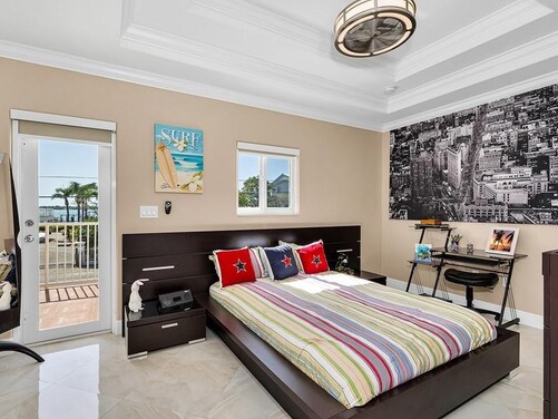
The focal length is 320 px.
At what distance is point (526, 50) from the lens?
10.3 feet

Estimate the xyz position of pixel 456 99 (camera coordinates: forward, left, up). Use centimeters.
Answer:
(409, -219, 136)

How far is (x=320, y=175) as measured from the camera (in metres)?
4.61

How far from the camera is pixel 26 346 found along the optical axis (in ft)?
9.33

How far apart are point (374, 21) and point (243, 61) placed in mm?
1522

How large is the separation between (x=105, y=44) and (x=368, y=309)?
10.4 ft

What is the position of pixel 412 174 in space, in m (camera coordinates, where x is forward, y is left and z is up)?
(4.77, -1.94, 0.51)

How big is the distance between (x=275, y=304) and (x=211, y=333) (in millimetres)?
901

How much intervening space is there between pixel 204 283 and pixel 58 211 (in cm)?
160

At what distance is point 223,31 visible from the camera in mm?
2879

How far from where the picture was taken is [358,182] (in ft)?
16.4

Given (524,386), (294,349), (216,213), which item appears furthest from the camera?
(216,213)

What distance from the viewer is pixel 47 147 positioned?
9.55ft

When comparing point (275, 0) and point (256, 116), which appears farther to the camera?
point (256, 116)

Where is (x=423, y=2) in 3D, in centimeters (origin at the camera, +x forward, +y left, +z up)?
(273, -120, 173)

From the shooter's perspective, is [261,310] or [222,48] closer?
[261,310]

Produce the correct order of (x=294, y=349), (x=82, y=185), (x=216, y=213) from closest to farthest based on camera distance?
(x=294, y=349), (x=82, y=185), (x=216, y=213)

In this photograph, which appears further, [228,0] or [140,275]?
[140,275]

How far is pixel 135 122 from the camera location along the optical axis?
3284 millimetres

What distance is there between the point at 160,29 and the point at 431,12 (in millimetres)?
2375

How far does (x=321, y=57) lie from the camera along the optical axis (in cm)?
339

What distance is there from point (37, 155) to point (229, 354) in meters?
2.51

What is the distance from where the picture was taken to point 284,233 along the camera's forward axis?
13.5 ft
